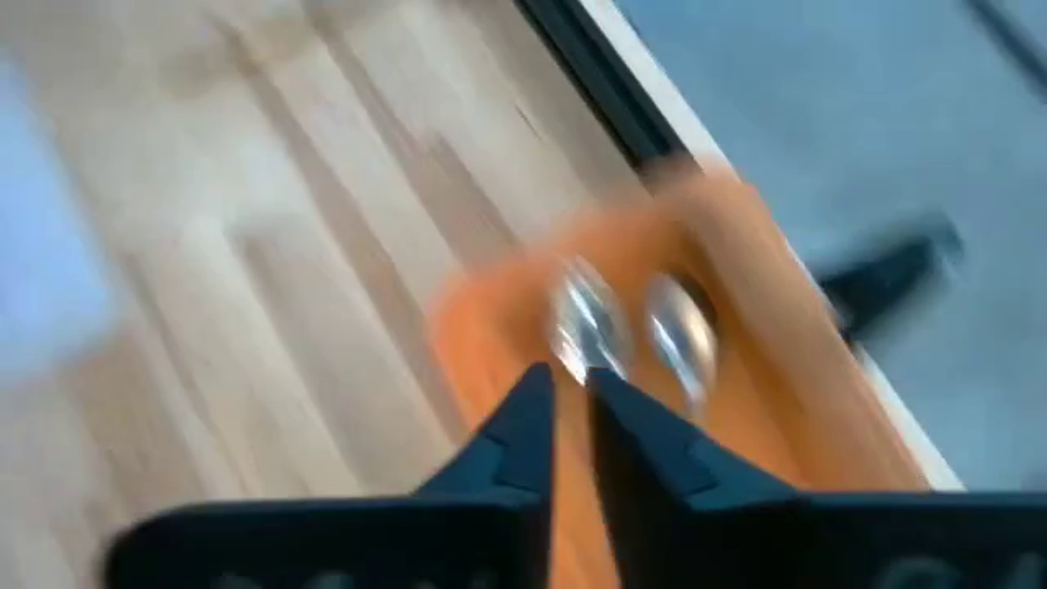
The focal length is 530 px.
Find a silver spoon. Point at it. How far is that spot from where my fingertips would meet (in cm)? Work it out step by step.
Where the fingertips would meet: pixel (585, 384), depth ≈ 10.9 cm
Silver spoon: pixel (678, 321), depth ≈ 22.9 cm
Ahead = object depth - fingertip depth = 22.9 - 10.9 = 12.0 cm
Right of the fingertips ≈ 5.2 cm
Down from the fingertips ≈ -0.7 cm
Distance = sqrt(ahead^2 + right^2 + down^2) = sqrt(12.0^2 + 5.2^2 + (-0.7)^2) = 13.1 cm
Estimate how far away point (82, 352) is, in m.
0.24
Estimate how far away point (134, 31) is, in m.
0.27
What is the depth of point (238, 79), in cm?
26.9
